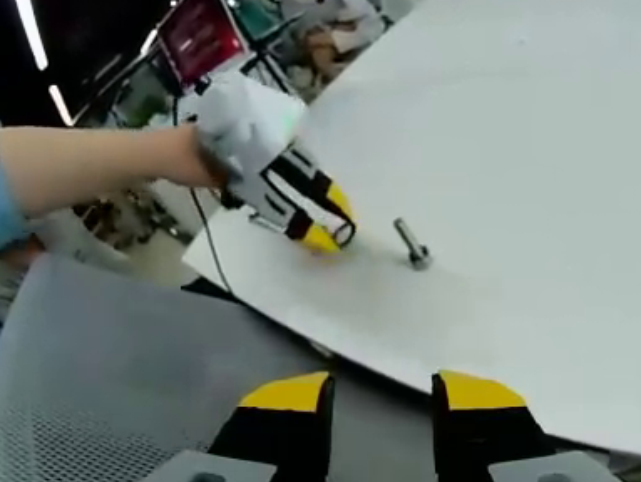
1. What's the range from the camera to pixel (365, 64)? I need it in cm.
81.7 cm
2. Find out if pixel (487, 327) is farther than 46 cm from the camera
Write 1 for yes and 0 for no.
0
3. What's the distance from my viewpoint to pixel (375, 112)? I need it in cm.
59.5 cm
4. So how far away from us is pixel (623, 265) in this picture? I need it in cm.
20.0 cm
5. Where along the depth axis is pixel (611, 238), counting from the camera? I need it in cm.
21.9 cm
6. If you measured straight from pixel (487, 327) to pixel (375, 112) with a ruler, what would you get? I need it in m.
0.457 m
